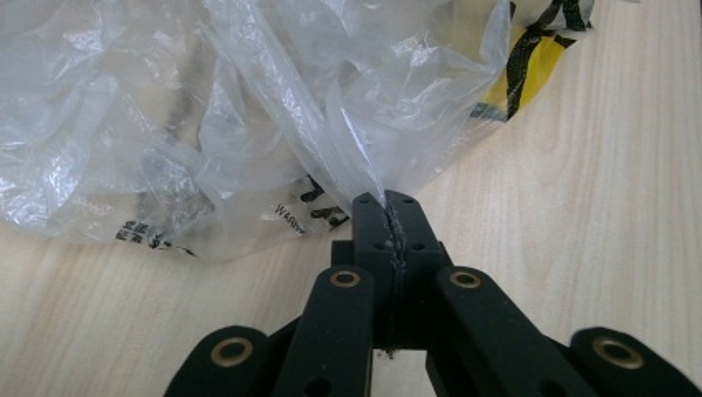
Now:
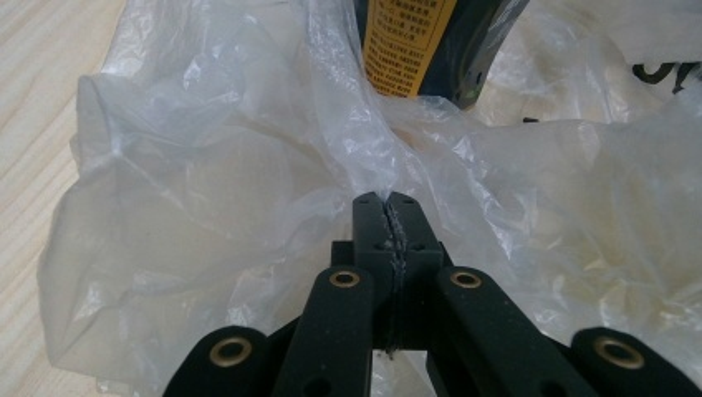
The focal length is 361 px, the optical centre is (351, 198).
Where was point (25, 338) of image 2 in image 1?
out of view
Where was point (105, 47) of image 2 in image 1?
out of view
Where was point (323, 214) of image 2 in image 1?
[186, 26]
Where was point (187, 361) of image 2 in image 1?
on the gripper
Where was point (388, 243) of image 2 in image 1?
on the gripper
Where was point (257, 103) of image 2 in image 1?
out of view
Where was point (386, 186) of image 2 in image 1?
moved
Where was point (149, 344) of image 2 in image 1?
[4, 174]
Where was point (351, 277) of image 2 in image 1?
on the gripper
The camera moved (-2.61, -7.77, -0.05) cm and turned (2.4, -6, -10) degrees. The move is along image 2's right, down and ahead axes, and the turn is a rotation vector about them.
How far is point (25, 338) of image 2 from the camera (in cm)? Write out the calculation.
Match in image 1: out of view, so can't triangulate
Depth: about 13.3 cm
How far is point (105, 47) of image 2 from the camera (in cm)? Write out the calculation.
Match in image 1: out of view, so can't triangulate
Depth: about 17.7 cm
